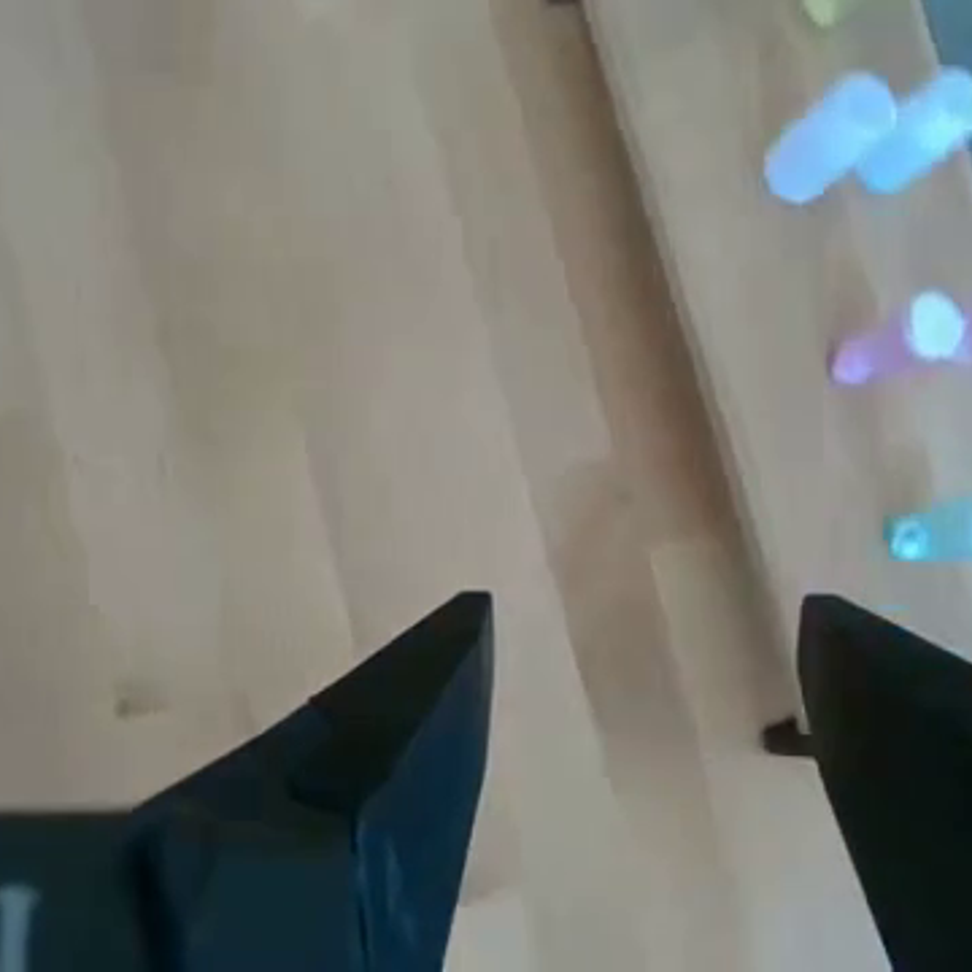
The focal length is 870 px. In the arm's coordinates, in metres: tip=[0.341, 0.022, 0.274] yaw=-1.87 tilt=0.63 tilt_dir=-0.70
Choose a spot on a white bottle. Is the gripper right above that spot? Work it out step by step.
White bottle: pixel (843, 125)
Going straight down, the gripper lands at: (404, 655)
Offset right in the picture ≈ 0.172 m
Offset up in the picture ≈ 0.229 m
Picture right, in the arm's axes = (cos(yaw), sin(yaw)) = (cos(-1.87), sin(-1.87)) = (-0.295, -0.956)
Picture up, in the arm's axes = (-sin(yaw), cos(yaw)) = (0.956, -0.295)
Move = offset right · picture right + offset up · picture up = 0.172 · (-0.295, -0.956) + 0.229 · (0.956, -0.295) = (0.168, -0.232) m
New position = tip + move = (0.341, 0.022) + (0.168, -0.232) = (0.509, -0.210) m
Length of the move = √(0.168² + (-0.232)²) = 0.286 m
Lined up (within 0.02 m)? 0.286 ≥ 0.02, so no
